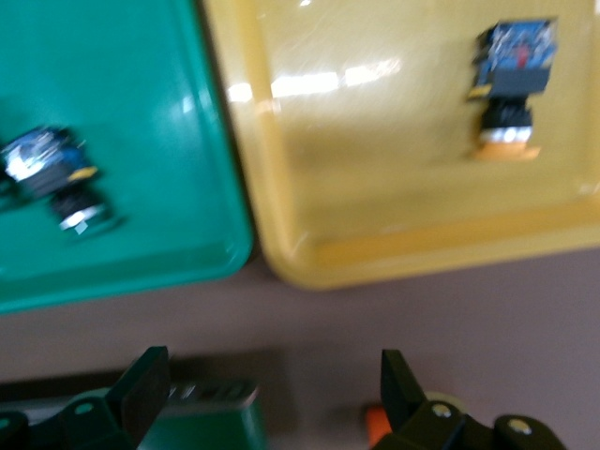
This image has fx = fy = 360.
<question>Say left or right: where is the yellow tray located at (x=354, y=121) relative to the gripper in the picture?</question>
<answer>right</answer>
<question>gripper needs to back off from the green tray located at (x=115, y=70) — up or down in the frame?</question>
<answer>down</answer>
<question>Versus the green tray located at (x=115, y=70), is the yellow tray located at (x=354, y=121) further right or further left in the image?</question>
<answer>right</answer>
